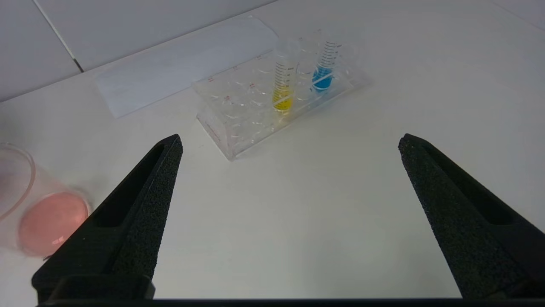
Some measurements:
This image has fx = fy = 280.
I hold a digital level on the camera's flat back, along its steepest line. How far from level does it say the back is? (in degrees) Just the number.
30

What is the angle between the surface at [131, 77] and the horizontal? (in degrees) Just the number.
6

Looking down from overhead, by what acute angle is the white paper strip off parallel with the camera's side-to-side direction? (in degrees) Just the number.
38

